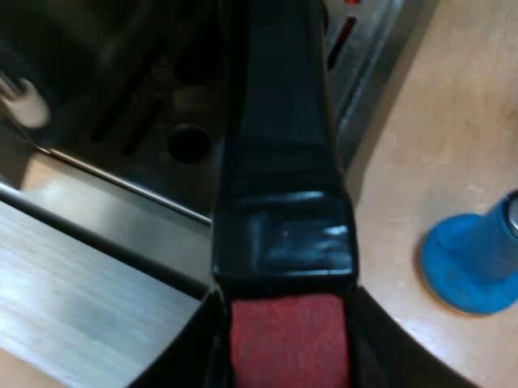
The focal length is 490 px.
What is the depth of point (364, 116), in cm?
22.5
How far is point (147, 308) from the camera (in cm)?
19.4
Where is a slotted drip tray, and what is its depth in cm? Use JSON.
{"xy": [162, 121], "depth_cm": 22.1}
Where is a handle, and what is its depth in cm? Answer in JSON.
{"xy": [279, 145], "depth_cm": 9.4}
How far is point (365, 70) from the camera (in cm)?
23.3
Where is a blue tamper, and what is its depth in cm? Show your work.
Position in the image: (473, 263)
Endpoints: (468, 213), (468, 312)
Size in the image = 312 - 213 = 99 px
True size ~ 4.9 cm
Depth = focal length * true size / size in the image = 490 * 4.9 / 99 = 24.3 cm
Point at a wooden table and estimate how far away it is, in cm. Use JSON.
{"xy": [437, 121], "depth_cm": 28.6}
